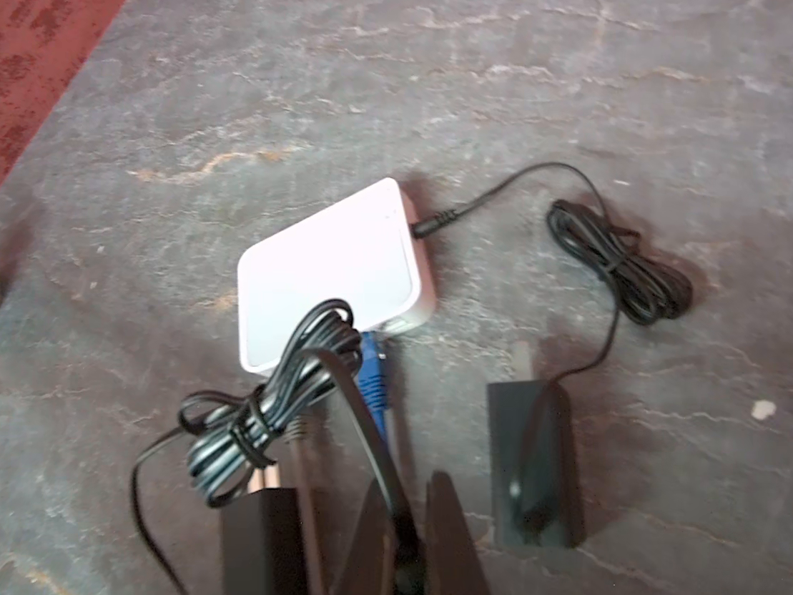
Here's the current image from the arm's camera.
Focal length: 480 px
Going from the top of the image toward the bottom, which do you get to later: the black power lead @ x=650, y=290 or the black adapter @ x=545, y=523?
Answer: the black adapter
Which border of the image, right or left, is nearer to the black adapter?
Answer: right
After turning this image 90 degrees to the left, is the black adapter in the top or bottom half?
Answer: top
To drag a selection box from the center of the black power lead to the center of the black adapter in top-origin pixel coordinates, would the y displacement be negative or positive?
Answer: positive
